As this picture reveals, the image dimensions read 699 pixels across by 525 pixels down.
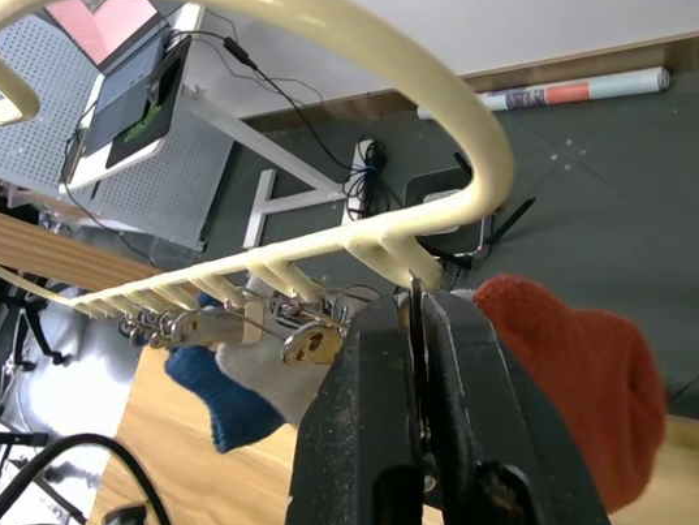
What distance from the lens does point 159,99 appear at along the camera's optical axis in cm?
103.5

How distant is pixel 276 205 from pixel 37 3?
5.202 feet

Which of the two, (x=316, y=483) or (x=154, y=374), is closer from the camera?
(x=316, y=483)

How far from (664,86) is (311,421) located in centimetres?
117.9

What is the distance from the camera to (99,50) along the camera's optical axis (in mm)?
1306

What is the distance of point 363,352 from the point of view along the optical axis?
7.4 cm

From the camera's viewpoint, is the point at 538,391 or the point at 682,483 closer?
the point at 538,391

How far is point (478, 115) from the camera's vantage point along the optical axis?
7.3 cm

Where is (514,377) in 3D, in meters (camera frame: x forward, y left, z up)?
(0.070, -0.023, -0.016)

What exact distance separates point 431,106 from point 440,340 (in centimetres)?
3.6

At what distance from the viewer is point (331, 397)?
7.1 centimetres

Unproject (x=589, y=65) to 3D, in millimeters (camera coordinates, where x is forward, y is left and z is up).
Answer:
(1054, -512, 419)

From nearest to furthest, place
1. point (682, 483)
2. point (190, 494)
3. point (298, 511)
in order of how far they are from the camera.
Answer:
point (298, 511) → point (682, 483) → point (190, 494)

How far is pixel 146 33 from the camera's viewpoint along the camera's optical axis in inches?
46.43

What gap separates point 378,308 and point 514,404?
0.098 ft

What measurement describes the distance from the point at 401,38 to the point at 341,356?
0.151 feet

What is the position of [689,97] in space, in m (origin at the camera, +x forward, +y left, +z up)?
(0.961, -0.668, 0.325)

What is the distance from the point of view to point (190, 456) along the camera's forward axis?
1.760ft

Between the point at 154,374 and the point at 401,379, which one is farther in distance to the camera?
the point at 154,374

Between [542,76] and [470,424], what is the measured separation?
1.228 meters

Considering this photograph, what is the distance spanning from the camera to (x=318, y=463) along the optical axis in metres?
0.063

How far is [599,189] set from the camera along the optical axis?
39.72 inches

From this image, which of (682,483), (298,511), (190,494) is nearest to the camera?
(298,511)
